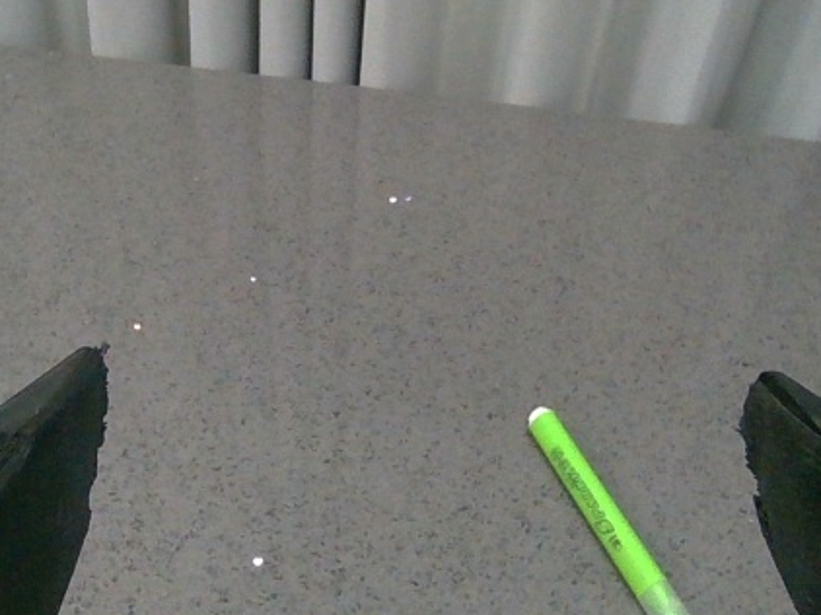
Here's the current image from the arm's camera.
Q1. Where does the green marker sit laterally compared with the fingertips, in inches? Roughly is fine.
A1. 5 inches right

Q2. What vertical jog, in the gripper's frame, puts the fingertips in line with the green marker, in inches? Roughly is fine.
A2. 8 inches down

Q3. Need depth of the green marker from the camera. In inches, please. Roughly is fine.
A3. 12 inches

